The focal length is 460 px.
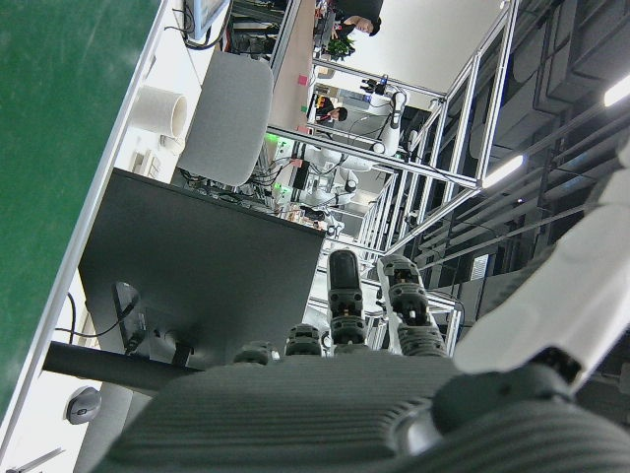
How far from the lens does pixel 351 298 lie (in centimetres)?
25.5

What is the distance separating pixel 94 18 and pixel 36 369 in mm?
175

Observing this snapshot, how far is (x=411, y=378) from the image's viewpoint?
114 mm

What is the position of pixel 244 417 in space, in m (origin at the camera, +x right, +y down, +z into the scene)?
(-0.016, 0.039, 0.101)

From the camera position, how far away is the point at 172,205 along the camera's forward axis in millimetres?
516

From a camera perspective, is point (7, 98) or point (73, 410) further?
point (73, 410)

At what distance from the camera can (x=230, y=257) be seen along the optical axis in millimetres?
541

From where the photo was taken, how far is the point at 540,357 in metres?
0.090

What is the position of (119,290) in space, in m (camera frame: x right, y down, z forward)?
(-0.272, 0.070, 0.631)

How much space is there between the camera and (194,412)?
0.103 meters

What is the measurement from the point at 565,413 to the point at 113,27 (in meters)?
0.235

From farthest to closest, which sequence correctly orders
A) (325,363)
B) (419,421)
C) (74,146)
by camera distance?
(74,146) > (325,363) > (419,421)

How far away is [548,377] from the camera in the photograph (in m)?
0.086

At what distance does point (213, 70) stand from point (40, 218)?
146.2cm

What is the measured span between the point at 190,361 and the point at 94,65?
55.0 cm

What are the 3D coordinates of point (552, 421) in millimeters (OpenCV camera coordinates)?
(40, 31, 77)

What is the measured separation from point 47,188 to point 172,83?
90.1cm

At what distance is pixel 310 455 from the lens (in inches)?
3.79

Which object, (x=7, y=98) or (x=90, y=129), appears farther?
(x=90, y=129)

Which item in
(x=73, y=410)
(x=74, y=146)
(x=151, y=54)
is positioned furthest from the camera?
(x=73, y=410)

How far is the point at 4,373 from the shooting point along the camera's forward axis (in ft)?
0.677

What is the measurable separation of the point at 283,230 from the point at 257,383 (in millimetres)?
392

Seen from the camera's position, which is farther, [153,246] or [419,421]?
[153,246]
